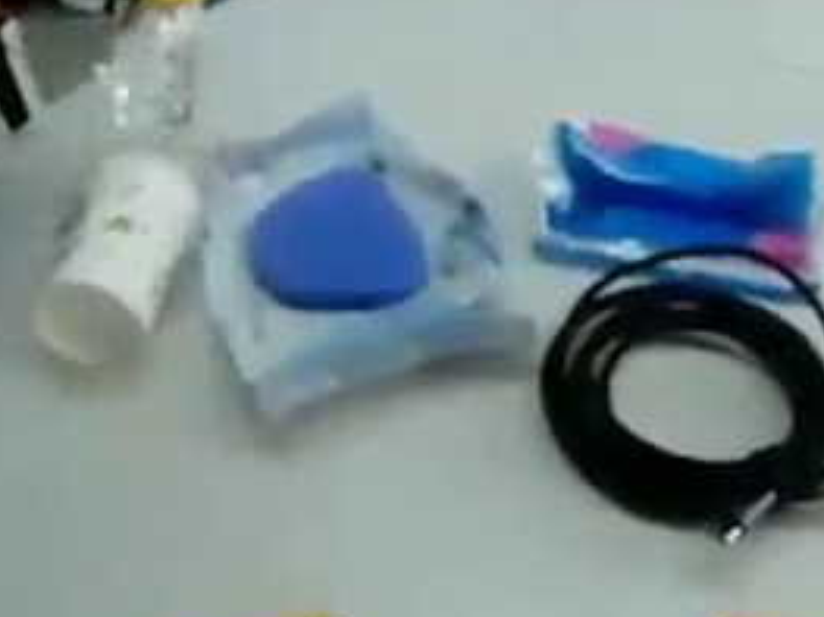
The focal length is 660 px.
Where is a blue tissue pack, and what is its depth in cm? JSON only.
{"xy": [330, 339], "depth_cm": 24.6}
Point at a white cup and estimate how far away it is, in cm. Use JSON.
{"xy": [98, 302], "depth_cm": 22.7}
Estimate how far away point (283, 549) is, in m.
0.191
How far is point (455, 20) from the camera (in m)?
0.558
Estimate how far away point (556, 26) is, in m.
0.534
